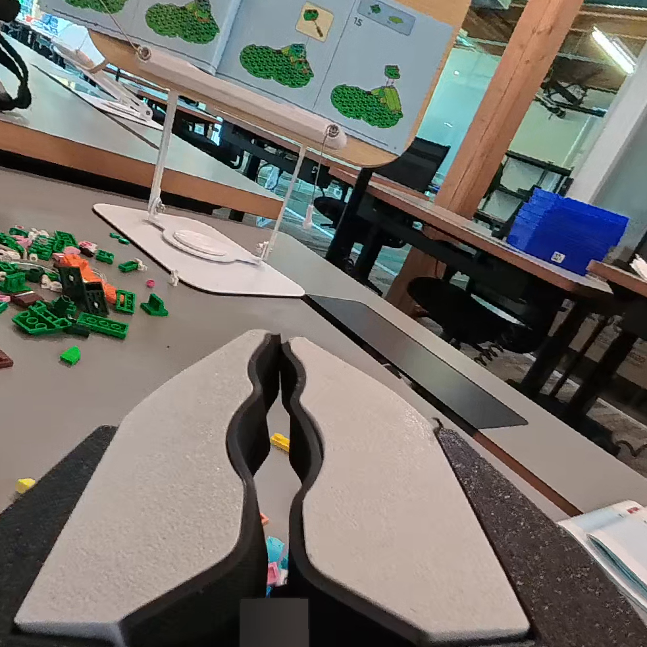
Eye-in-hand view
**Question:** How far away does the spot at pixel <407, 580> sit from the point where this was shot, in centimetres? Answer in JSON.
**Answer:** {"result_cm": 7}

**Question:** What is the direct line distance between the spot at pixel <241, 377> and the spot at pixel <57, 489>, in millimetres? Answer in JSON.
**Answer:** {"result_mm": 41}

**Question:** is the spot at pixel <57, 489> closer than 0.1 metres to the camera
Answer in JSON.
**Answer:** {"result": true}

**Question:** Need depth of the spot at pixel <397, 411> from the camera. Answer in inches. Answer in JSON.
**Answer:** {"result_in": 4}

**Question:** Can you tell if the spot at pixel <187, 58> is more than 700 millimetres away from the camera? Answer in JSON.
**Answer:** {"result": false}

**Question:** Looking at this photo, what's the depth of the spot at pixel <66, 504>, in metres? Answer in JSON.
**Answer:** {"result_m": 0.07}

